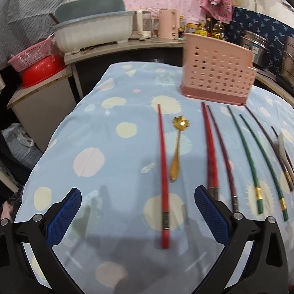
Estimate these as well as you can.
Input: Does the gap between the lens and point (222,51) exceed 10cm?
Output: yes
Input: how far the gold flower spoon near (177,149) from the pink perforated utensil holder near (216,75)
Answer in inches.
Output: 7.6
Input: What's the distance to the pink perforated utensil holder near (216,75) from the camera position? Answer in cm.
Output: 24.2
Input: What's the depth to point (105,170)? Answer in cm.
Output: 16.8
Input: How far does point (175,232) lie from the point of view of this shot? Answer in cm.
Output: 12.3
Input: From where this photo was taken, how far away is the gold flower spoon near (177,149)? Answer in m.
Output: 0.194
